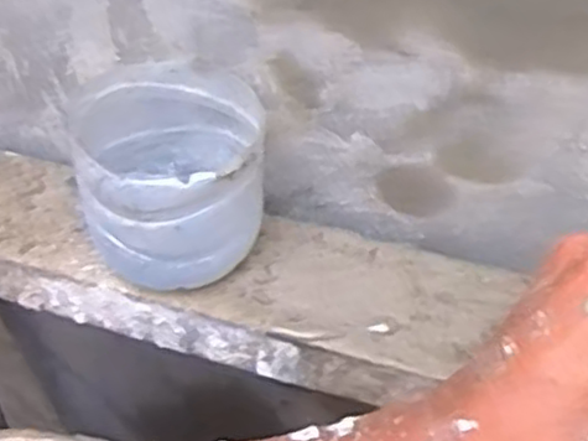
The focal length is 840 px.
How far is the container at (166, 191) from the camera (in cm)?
40.0
